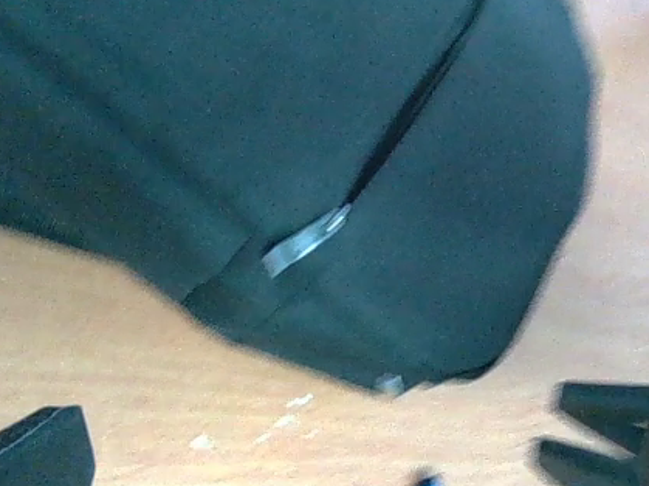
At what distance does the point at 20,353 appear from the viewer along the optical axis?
24.4cm

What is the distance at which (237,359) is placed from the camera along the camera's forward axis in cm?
29.1

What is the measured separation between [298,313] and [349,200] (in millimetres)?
47

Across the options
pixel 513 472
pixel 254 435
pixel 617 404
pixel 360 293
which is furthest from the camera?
pixel 513 472

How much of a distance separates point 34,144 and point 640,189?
498 millimetres

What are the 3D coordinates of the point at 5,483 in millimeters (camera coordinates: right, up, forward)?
(-39, -30, 78)

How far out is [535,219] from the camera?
0.29 meters

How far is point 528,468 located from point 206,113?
30.0cm

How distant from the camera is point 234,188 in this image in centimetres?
21.7

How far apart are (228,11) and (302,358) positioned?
14.5 centimetres

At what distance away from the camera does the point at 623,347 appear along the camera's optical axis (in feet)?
1.50

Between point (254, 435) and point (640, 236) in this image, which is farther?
point (640, 236)

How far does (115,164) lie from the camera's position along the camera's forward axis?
203mm

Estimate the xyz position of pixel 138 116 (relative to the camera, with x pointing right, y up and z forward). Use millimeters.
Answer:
(-61, 42, 203)

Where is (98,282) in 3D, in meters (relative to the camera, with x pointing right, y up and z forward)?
(-0.097, -0.017, 0.266)

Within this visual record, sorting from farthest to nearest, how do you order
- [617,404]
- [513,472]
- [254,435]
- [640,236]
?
[640,236] > [513,472] > [254,435] > [617,404]

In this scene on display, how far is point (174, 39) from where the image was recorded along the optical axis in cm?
20.8

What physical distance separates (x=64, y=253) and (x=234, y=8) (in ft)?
0.41

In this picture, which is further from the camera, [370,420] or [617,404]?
[370,420]

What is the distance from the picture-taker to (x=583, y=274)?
449 millimetres

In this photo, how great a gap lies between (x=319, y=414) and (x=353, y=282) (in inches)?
3.88

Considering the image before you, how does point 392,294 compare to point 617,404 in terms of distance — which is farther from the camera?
point 392,294

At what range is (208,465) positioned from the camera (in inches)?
10.74
